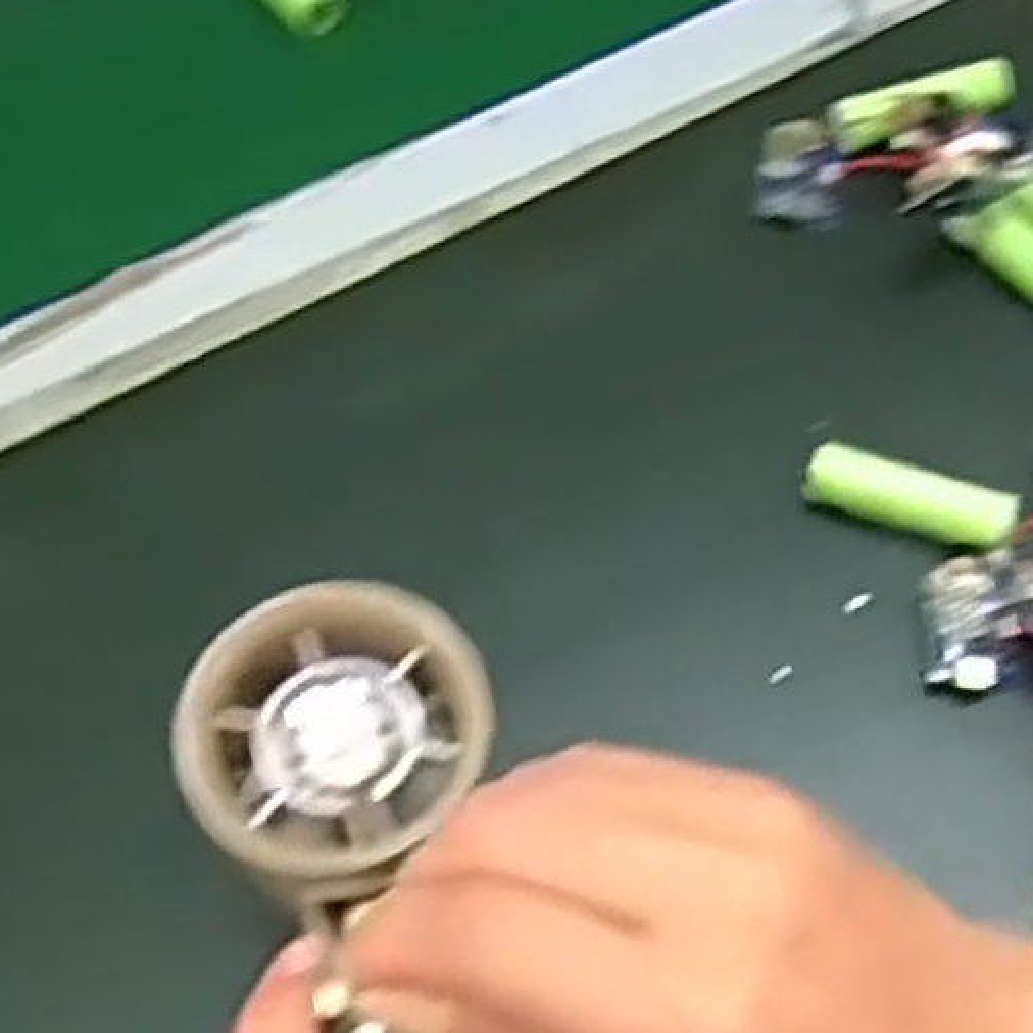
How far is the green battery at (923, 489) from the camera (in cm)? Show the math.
Edge pixels: (804, 467), (1015, 531)
Real size ≈ 5.4 cm
Size in pixels = sqrt((1015 - 804)^2 + (531 - 467)^2) = 220 px
Focal length ≈ 1530 px
Depth = focal length * real size / size in pixels = 1530 * 5.4 / 220 = 37.6 cm
